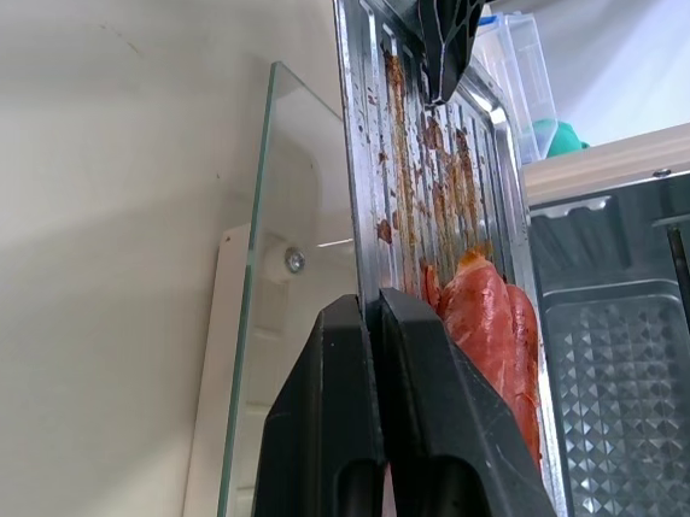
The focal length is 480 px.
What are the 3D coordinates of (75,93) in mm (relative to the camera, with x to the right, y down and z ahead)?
(-84, -51, 147)

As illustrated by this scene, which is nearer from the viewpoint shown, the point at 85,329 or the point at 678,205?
the point at 85,329

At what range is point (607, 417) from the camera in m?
0.34

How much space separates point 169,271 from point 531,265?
161 mm

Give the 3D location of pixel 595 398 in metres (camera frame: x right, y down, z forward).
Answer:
(0.185, 0.103, 0.350)

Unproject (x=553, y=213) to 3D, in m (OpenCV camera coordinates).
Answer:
(0.132, -0.028, 0.303)

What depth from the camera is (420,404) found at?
6.2 centimetres

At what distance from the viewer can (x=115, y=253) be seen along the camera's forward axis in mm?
149

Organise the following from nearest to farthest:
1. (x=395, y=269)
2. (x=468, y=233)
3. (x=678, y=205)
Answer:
(x=395, y=269) < (x=468, y=233) < (x=678, y=205)

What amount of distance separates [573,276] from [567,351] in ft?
0.19

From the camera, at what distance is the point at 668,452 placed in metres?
0.32

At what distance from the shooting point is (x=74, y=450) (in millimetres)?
129

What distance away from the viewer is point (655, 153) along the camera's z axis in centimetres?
24.9

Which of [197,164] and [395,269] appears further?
[197,164]

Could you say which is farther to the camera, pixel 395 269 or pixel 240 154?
pixel 240 154

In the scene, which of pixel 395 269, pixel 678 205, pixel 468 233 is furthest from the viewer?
pixel 678 205

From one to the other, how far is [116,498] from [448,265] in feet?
0.40

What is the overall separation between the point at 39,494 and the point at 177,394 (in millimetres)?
47

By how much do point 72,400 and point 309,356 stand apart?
95 millimetres

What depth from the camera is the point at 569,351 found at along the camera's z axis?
365mm

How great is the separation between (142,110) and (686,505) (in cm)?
38.7

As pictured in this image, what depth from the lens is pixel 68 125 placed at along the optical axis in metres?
0.14

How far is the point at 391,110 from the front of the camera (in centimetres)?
14.1
